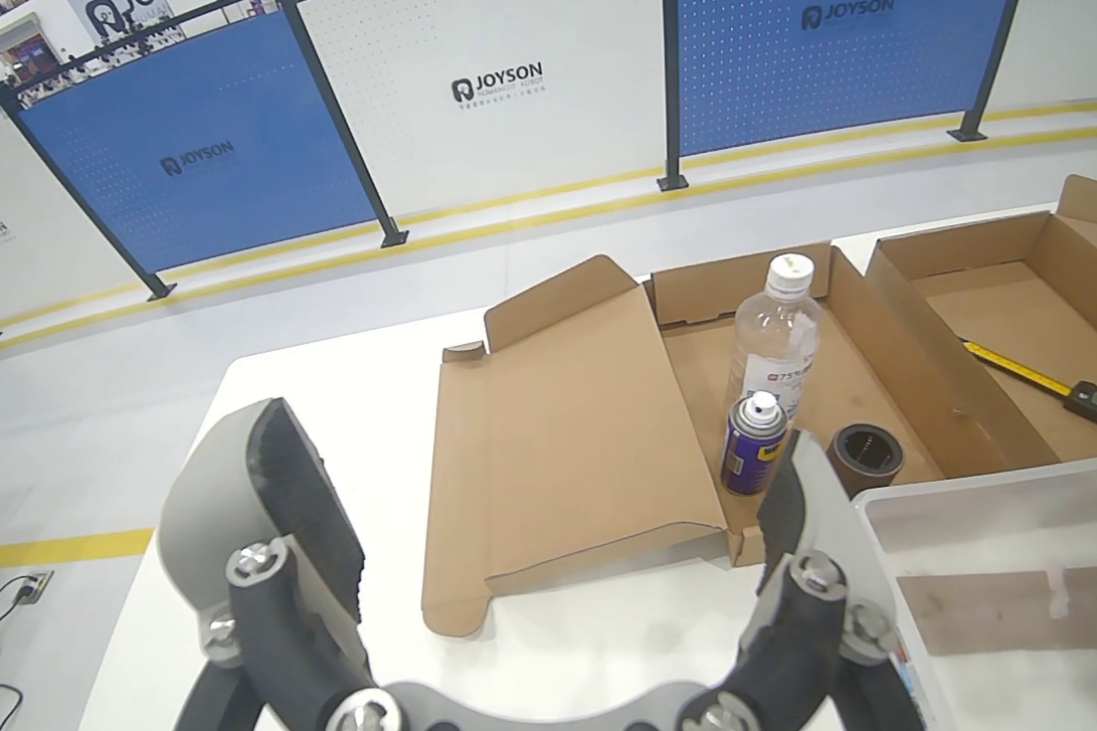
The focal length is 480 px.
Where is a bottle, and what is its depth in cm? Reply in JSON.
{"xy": [776, 324], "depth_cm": 36.8}
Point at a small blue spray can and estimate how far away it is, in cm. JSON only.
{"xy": [758, 423], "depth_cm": 36.5}
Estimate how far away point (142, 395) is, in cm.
209.3
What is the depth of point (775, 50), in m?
2.01
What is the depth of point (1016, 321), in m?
0.50
